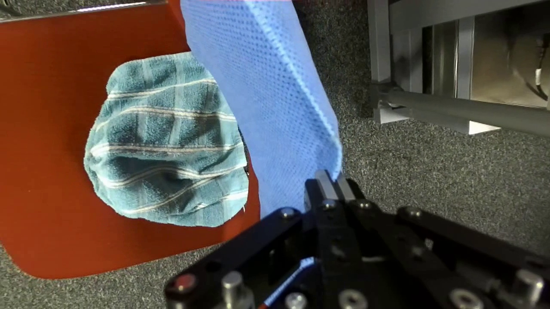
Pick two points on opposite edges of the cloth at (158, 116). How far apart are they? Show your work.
Real span ≈ 28.2 cm
Opposite edges: (150, 58), (173, 223)
Span in pixels = sqrt((173 - 150)^2 + (223 - 58)^2) = 167 px
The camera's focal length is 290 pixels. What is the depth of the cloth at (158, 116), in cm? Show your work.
Distance from the camera = focal length * real span / span in pixels = 290 * 28.2 / 167 = 49.0 cm
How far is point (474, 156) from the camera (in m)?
1.10
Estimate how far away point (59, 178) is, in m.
0.49
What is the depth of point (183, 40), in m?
0.47
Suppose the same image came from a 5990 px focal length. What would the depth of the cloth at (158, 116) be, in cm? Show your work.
Distance from the camera = focal length * real span / span in pixels = 5990 * 28.2 / 167 = 1011.5 cm
